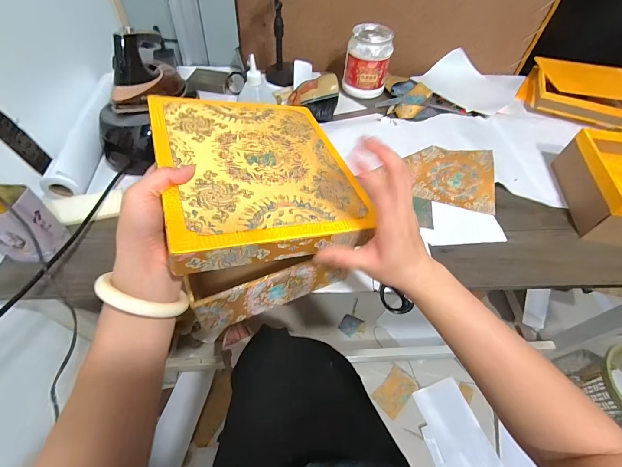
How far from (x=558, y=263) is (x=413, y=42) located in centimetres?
66.4

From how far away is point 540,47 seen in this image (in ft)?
3.679

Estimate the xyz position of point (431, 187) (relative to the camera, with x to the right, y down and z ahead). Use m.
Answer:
(0.248, -0.095, 0.634)

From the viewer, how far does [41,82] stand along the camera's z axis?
547 millimetres

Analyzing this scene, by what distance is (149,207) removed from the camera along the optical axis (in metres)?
0.274

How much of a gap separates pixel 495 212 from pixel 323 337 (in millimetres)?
752

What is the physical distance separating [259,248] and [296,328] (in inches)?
36.07

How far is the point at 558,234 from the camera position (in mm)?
571

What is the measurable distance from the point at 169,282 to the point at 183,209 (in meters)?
0.069

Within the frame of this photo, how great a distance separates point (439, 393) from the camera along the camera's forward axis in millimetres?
1038

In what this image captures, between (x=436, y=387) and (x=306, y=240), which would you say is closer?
(x=306, y=240)

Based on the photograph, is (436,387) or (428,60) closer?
(428,60)

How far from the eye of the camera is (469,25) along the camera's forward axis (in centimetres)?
83.3

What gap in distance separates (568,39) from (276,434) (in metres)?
1.459

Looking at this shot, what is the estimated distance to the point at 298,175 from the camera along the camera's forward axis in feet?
1.180

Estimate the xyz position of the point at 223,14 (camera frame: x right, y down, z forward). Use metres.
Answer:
(-0.224, -0.562, 0.788)

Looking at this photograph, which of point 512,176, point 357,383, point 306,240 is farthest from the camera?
point 512,176

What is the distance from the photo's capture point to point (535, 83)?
34.82 inches

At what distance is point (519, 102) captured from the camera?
847mm

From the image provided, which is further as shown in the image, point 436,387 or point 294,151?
point 436,387

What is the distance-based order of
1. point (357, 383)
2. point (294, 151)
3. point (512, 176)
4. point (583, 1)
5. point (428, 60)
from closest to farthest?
point (294, 151) < point (357, 383) < point (512, 176) < point (428, 60) < point (583, 1)

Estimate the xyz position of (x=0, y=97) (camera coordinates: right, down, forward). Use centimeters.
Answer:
(-49.0, -21.5, 48.4)

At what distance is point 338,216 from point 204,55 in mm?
787
